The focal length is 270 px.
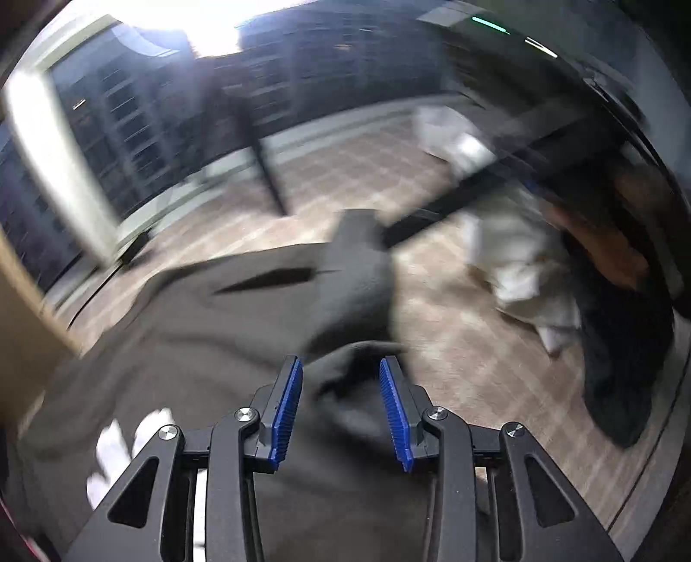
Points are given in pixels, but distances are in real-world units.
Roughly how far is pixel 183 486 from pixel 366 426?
0.380 feet

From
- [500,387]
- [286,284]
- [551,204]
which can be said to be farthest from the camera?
[286,284]

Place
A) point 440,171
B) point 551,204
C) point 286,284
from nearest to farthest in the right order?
point 551,204 → point 286,284 → point 440,171

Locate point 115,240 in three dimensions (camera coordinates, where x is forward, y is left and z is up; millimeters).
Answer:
(285, 339, 75)

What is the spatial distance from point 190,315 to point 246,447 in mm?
177

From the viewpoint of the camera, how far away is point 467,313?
7.33 inches

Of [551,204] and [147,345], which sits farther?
[147,345]

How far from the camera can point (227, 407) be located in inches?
6.20

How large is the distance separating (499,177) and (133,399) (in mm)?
309

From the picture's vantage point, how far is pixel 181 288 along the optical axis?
22.2cm

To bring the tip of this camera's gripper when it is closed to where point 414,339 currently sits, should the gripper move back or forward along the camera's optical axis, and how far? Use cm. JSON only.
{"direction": "forward", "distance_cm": 4.8}

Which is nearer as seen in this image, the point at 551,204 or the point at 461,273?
the point at 551,204

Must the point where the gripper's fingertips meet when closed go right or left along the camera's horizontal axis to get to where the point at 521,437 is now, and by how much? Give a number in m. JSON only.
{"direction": "right", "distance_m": 0.054}

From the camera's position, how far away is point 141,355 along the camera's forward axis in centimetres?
18.5

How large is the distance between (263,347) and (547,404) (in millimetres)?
215

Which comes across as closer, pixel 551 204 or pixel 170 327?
pixel 551 204

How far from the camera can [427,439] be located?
0.07 metres

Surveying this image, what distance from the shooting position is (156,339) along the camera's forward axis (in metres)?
0.19

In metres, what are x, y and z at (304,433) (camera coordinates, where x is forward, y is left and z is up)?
(0.147, 0.024, -0.089)

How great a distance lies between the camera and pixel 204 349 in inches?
7.27

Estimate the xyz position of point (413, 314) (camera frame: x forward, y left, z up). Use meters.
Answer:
(0.190, -0.052, -0.017)

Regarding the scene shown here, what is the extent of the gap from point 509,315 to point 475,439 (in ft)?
0.49

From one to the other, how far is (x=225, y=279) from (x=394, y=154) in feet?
0.91

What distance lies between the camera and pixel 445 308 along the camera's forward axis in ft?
0.62

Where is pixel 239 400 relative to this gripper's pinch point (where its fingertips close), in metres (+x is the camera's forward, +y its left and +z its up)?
(0.030, 0.070, -0.039)

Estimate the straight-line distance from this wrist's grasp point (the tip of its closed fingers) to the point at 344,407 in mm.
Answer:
44

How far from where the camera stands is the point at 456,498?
42 millimetres
